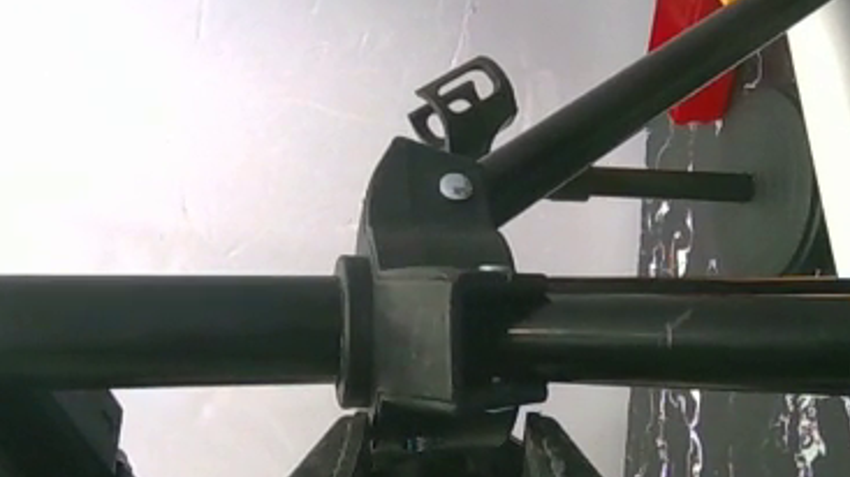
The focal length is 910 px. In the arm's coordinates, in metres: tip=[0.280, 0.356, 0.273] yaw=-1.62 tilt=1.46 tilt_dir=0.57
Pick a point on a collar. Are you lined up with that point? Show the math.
Collar: at (425, 336)
Spot straight below the gripper: (450, 440)
Offset right in the image ≈ 0.018 m (measured in the arm's xy plane; from this camera angle, the point appears left of the landing spot)
Offset up in the image ≈ 0.016 m
Image right, in the arm's axes = (cos(yaw), sin(yaw)) = (cos(-1.62), sin(-1.62)) = (-0.049, -0.999)
Image up, in the arm's axes = (-sin(yaw), cos(yaw)) = (0.999, -0.049)
Move = offset right × image right + offset up × image up = 0.018 × (-0.049, -0.999) + 0.016 × (0.999, -0.049) = (0.015, -0.019) m
New position = tip + move = (0.280, 0.356) + (0.015, -0.019) = (0.295, 0.337) m
Distance to move = √(0.015² + (-0.019)²) = 0.024 m
Lined up (within 0.02 m)? 0.024 ≥ 0.02, so no
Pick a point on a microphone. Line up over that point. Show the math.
Microphone: at (841, 103)
Spot straight below the gripper: (450, 440)
Offset right in the image ≈ -0.214 m (measured in the arm's xy plane; from this camera angle, the point appears right of the landing spot)
Offset up in the image ≈ 0.141 m
Image right, in the arm's axes = (cos(yaw), sin(yaw)) = (cos(-1.62), sin(-1.62)) = (-0.049, -0.999)
Image up, in the arm's axes = (-sin(yaw), cos(yaw)) = (0.999, -0.049)
Move = offset right × image right + offset up × image up = -0.214 × (-0.049, -0.999) + 0.141 × (0.999, -0.049) = (0.151, 0.207) m
New position = tip + move = (0.280, 0.356) + (0.151, 0.207) = (0.431, 0.563) m
Distance to move = √(0.151² + 0.207²) = 0.256 m
Lined up to begin with (within 0.02 m)? 0.256 ≥ 0.02, so no
